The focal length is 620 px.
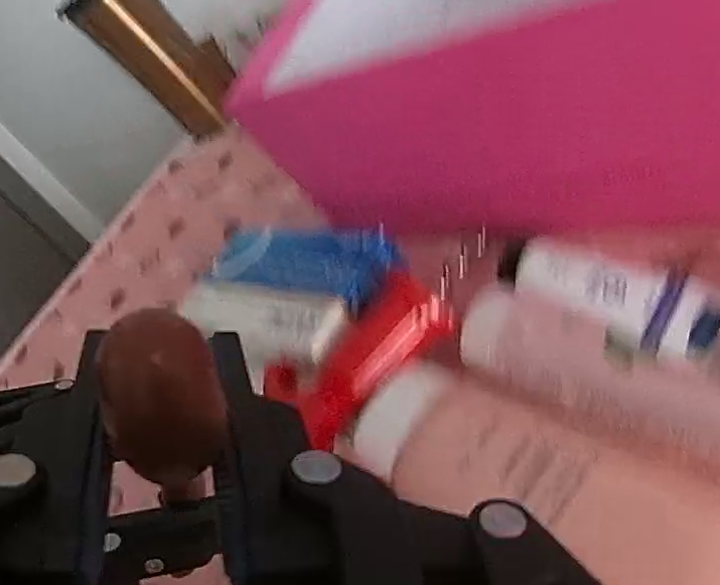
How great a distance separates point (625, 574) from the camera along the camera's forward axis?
0.465 feet

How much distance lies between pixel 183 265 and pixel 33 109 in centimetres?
95.8

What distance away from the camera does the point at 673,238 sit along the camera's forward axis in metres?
0.22

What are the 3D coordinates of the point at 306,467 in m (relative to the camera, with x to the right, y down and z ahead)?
(-0.006, 0.025, 0.085)

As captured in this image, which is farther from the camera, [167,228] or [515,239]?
[167,228]

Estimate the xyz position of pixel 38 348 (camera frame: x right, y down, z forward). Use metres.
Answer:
(-0.266, 0.054, 0.473)

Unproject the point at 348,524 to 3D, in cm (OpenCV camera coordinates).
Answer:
(0.0, 2.9, 7.5)

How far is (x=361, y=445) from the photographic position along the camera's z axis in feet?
0.70

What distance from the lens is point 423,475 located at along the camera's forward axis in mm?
190

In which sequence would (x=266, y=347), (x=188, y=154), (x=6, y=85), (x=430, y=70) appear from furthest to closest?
(x=6, y=85), (x=188, y=154), (x=266, y=347), (x=430, y=70)

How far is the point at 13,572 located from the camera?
0.206 feet

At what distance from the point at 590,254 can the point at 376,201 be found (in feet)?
0.35

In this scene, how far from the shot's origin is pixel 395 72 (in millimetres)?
213

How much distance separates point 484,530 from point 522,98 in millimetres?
158

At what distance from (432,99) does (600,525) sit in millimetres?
152

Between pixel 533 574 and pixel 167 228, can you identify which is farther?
pixel 167 228

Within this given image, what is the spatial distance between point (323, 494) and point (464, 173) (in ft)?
0.62

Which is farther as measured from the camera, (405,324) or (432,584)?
(405,324)

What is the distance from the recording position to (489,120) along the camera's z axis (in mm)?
215

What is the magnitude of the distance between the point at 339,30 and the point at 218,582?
0.30 m

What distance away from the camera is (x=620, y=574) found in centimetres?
14.2

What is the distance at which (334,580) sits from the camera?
0.233 ft

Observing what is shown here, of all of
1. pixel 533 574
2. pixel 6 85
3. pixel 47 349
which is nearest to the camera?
pixel 533 574
